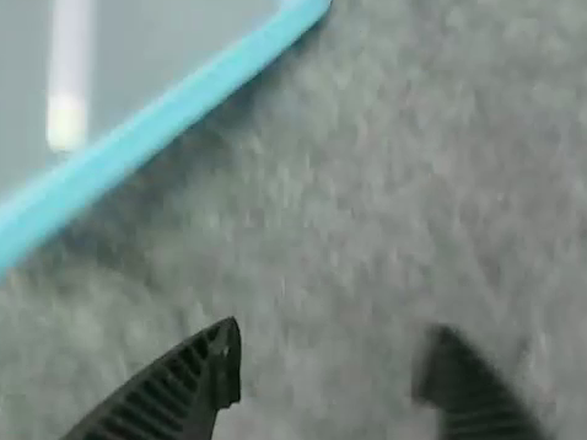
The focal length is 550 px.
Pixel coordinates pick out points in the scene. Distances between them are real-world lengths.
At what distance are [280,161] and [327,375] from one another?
0.082 metres

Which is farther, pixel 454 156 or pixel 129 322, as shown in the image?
pixel 454 156

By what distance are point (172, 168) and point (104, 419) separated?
120 millimetres

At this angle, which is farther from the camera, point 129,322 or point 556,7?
point 556,7

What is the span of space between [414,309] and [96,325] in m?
0.118

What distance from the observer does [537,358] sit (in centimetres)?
22.3

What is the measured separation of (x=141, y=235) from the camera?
0.195 meters

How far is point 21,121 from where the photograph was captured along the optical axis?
0.188 m

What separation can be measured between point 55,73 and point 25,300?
78 mm

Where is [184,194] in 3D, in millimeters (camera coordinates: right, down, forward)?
(-39, -9, 200)

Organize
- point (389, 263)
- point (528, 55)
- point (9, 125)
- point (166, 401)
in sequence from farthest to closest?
point (528, 55)
point (389, 263)
point (9, 125)
point (166, 401)

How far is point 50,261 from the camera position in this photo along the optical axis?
0.618 feet

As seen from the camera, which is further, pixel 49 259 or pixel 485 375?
pixel 49 259

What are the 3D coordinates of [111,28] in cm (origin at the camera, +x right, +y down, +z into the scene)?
(-6.4, -6.7, 19.8)

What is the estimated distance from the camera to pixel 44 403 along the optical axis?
18.5 cm

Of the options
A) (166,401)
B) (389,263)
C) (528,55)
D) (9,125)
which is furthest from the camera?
(528,55)

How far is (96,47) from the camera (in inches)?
7.73

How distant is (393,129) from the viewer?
0.219 metres

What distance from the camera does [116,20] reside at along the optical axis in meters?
0.199

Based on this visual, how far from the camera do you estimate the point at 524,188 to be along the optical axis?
9.01 inches

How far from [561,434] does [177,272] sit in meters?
0.168

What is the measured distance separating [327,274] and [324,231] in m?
0.016

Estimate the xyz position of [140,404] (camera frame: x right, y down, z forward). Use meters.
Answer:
(-0.027, 0.033, 0.097)
